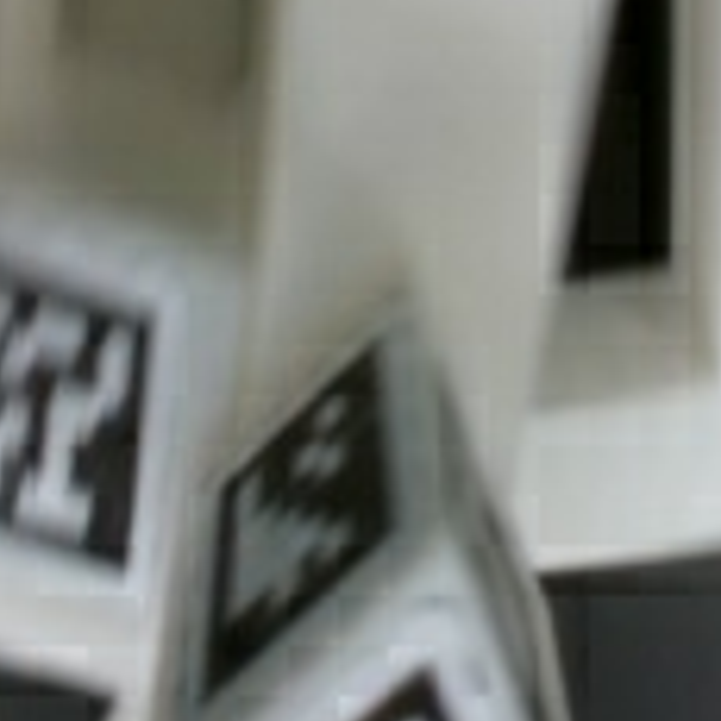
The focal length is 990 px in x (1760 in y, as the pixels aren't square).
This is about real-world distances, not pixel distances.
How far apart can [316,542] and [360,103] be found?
2.6cm

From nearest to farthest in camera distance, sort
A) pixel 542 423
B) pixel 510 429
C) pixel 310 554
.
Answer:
1. pixel 310 554
2. pixel 510 429
3. pixel 542 423

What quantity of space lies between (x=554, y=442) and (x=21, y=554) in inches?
4.19

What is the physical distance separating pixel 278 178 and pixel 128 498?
0.091 ft

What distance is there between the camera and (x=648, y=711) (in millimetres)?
244

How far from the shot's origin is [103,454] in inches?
4.31

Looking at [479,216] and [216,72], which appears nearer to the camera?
[479,216]

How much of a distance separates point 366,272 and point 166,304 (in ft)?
0.070

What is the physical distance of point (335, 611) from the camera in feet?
0.270

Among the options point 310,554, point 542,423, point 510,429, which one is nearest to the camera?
point 310,554

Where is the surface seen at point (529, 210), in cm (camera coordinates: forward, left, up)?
(10.2, -1.7, 0.9)

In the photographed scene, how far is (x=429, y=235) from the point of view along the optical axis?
10.2 cm

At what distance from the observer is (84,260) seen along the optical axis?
0.103m

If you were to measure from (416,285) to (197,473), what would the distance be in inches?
1.07

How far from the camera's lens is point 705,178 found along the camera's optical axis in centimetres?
18.9

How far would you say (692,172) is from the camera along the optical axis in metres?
0.195

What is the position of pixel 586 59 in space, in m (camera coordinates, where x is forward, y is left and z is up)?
(0.098, -0.023, 0.017)

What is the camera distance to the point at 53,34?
7.30 inches

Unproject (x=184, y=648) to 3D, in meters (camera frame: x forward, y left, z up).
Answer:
(0.093, 0.016, -0.015)

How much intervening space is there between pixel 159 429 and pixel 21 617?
0.022 meters

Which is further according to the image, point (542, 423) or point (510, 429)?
point (542, 423)

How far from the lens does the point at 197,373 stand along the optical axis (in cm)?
10.7

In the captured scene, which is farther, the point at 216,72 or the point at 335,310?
the point at 216,72
